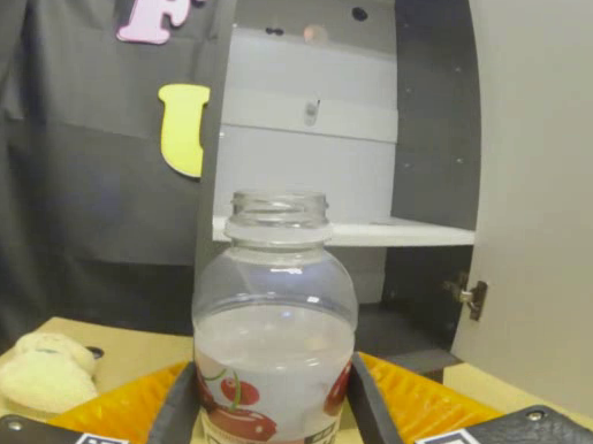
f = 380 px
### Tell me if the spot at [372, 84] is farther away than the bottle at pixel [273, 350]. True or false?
True

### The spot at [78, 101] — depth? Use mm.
Looks like 845 mm.

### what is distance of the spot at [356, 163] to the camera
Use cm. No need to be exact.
It's 67 cm away.

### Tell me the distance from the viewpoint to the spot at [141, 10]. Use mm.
961 mm.

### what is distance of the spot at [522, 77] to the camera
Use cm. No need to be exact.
Roughly 35 cm.

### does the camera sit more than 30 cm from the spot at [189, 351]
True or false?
True

